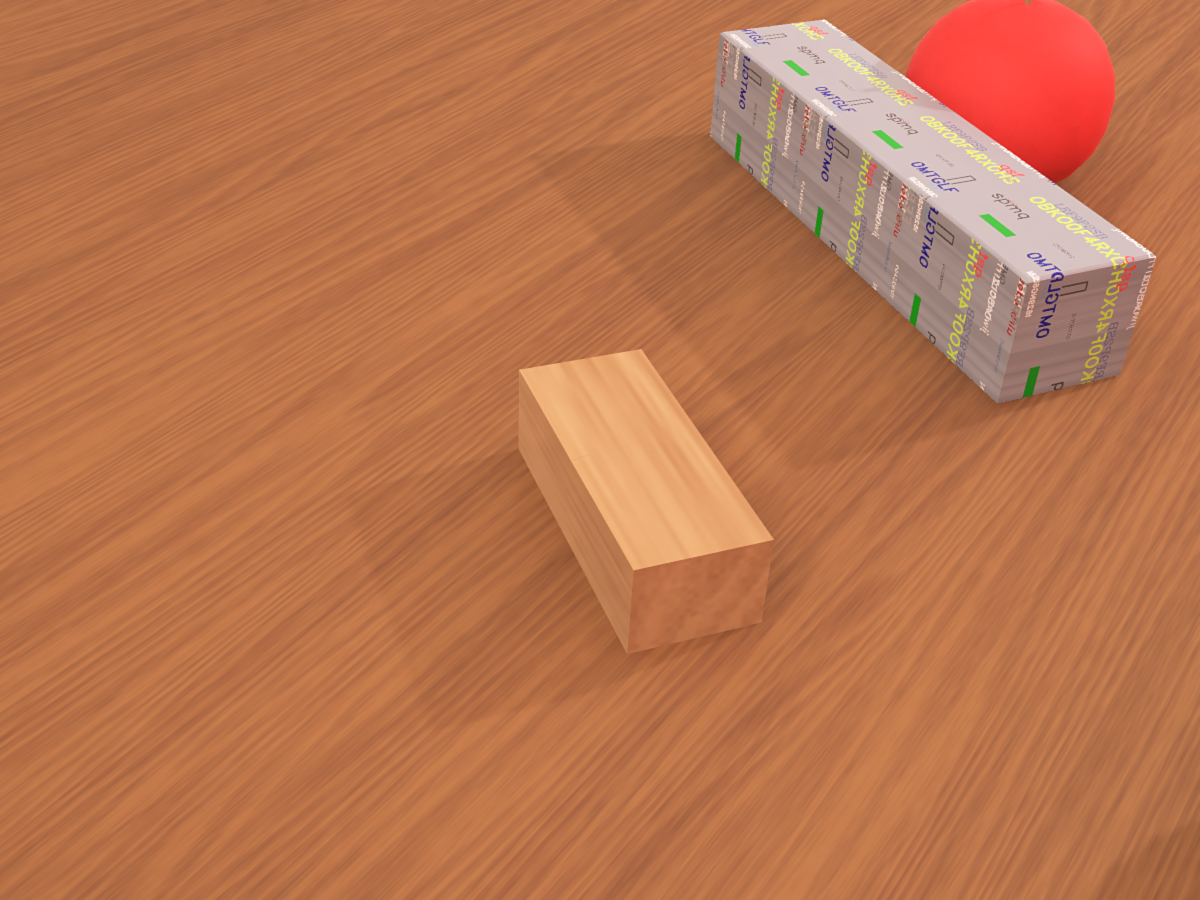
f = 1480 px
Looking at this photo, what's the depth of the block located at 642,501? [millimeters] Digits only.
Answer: 333
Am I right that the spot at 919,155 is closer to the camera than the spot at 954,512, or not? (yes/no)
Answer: no
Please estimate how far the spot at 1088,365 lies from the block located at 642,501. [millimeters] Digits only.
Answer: 159
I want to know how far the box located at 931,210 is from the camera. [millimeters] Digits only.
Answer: 422
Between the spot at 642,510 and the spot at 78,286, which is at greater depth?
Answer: spot at 78,286
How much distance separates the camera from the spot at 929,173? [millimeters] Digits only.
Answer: 436
